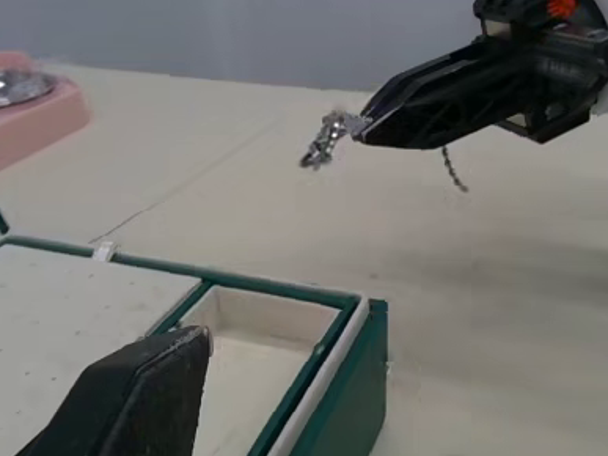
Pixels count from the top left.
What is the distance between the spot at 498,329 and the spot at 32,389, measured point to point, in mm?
About 200 millimetres, straight-line.
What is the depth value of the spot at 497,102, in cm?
Around 23.9 centimetres.
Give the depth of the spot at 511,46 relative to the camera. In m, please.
Estimated at 0.238 metres.
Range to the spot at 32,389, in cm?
18.7 centimetres, roughly.
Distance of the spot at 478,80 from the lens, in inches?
Somewhere near 9.2 inches.
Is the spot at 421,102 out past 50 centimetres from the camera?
no
